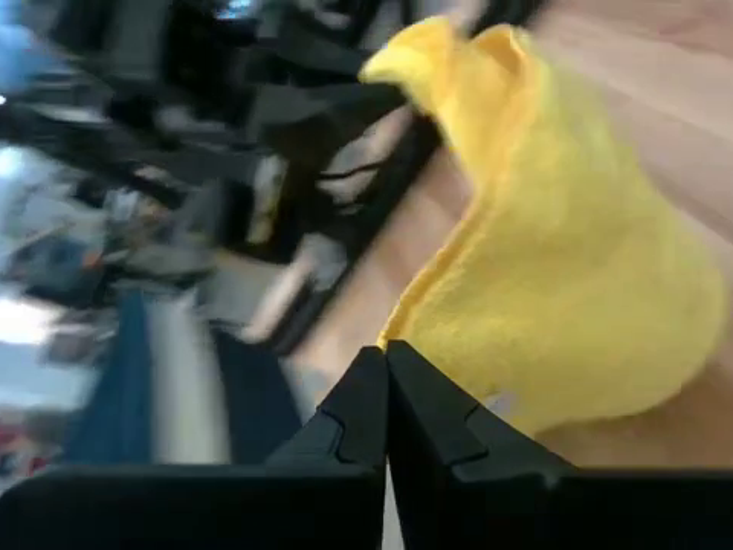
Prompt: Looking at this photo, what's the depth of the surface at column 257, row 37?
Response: The surface at column 257, row 37 sits about 264mm away.

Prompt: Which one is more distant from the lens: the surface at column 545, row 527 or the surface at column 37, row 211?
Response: I think the surface at column 37, row 211.

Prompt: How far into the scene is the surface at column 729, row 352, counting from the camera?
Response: Depth: 266mm.

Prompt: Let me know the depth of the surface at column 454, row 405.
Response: 74mm from the camera.

